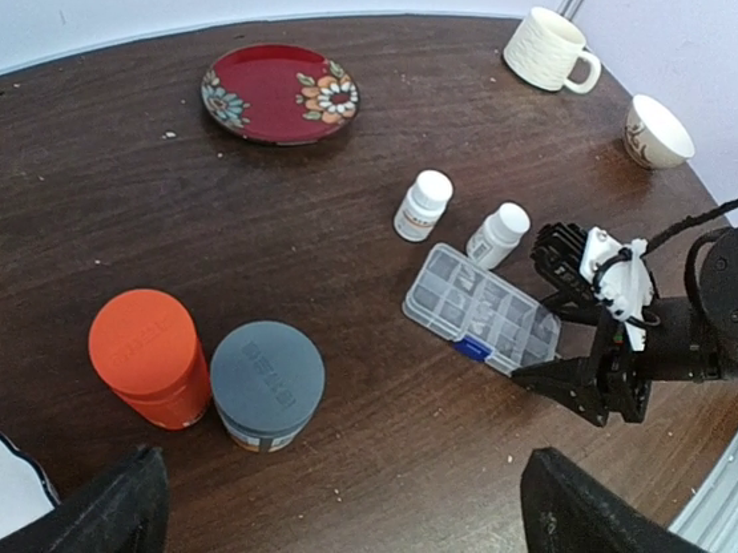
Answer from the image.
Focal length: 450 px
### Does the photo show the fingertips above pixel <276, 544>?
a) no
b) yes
b

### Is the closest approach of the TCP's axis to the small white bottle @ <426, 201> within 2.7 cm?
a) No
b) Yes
a

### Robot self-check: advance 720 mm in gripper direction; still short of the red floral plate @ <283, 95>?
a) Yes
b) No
b

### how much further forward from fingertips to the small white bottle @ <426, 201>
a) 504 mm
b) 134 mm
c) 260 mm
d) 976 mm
c

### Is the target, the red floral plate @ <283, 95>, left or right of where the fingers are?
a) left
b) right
a

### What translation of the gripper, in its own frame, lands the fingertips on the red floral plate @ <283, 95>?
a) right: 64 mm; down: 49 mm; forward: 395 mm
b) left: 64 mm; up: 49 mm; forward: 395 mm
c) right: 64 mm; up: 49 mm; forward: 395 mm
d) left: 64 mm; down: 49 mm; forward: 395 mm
b

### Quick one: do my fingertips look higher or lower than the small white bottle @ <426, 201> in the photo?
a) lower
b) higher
a

